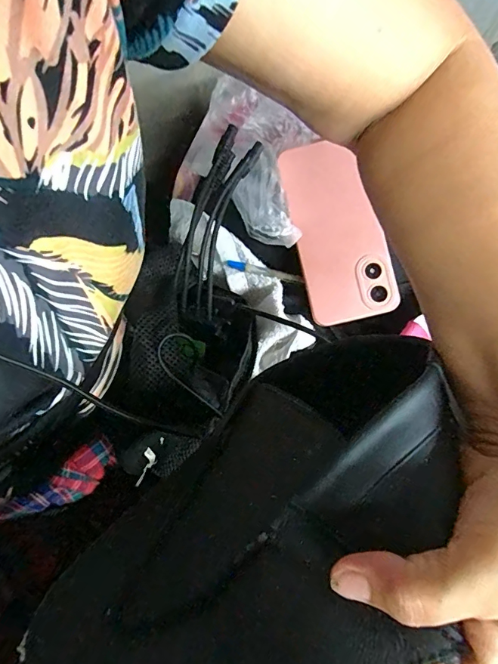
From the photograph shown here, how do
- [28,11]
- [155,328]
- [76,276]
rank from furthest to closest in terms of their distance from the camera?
1. [155,328]
2. [76,276]
3. [28,11]

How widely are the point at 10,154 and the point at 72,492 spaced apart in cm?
30.9

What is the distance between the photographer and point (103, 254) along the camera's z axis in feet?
0.761

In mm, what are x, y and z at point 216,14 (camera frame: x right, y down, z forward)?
(-12, -118, 166)

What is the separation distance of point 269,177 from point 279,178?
0.036 ft

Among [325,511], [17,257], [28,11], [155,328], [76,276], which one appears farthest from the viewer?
[155,328]

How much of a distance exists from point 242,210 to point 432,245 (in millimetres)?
185

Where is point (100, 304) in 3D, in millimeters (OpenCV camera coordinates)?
(-89, -16, 254)

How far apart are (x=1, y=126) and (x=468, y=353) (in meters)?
0.220

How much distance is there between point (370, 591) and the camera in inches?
5.87

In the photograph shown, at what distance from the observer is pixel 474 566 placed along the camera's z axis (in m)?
0.136

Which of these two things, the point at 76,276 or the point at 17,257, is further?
the point at 76,276

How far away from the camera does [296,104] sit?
0.232 metres

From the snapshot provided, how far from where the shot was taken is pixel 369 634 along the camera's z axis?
5.85 inches

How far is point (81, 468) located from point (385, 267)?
327mm

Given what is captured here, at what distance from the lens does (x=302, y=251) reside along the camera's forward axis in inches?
15.53

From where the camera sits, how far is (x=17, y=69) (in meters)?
0.158

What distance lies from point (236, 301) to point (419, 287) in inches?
7.08

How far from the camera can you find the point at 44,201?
0.646ft

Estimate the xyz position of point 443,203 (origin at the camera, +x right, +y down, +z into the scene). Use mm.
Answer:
(93, -61, 210)

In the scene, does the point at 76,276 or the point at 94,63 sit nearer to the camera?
the point at 94,63

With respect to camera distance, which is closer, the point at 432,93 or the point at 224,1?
the point at 224,1

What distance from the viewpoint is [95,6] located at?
15.1cm
